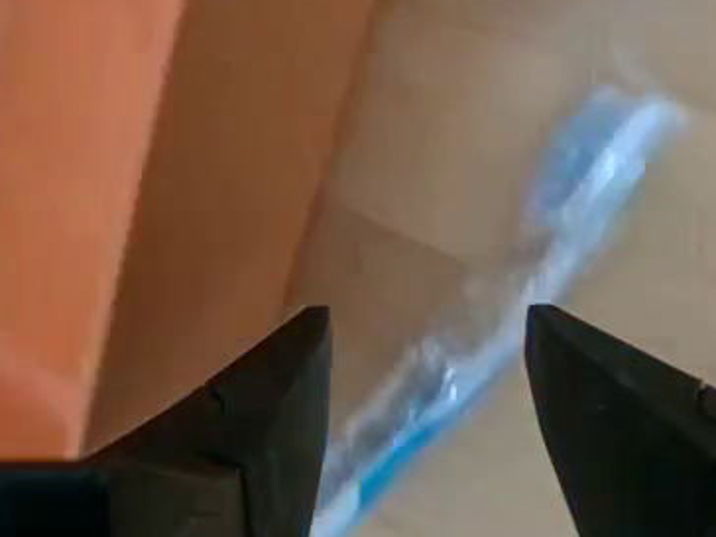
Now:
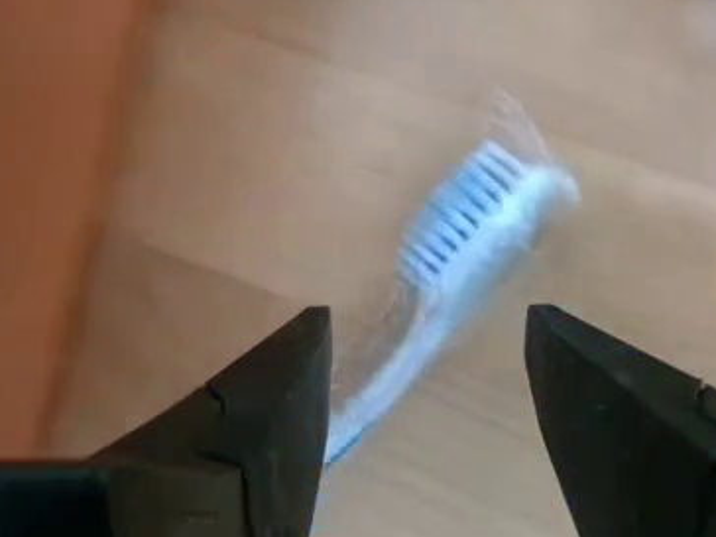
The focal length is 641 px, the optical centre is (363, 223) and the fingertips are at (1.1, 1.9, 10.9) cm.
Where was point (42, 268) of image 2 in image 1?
[270, 230]
